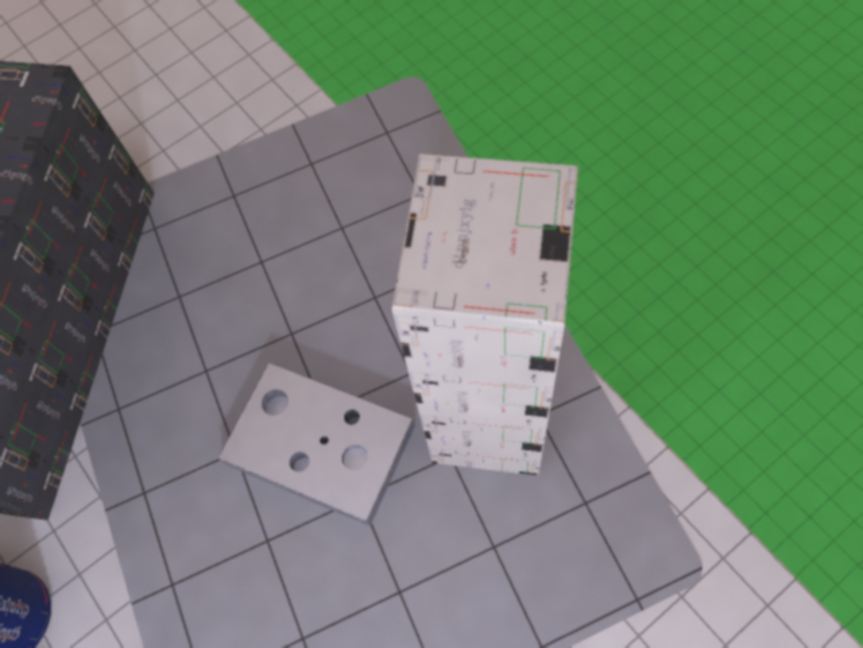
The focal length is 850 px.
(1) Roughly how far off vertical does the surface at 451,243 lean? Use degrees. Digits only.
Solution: 90
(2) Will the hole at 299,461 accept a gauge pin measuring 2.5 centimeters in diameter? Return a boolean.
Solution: false
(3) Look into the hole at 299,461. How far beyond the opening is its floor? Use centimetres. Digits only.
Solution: 1.3
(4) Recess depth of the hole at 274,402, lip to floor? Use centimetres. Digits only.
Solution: 1.2
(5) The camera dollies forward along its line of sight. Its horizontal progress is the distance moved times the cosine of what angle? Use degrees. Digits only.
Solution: 65
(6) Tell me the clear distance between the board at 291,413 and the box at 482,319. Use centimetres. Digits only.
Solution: 1.4
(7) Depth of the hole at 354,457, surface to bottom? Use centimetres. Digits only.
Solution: 0.7
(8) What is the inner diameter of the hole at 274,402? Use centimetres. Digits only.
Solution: 1.7
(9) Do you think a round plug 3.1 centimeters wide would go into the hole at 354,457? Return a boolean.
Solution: false
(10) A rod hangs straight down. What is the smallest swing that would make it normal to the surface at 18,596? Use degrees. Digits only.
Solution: 90
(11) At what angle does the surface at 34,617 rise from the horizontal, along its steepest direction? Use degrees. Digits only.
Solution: 90
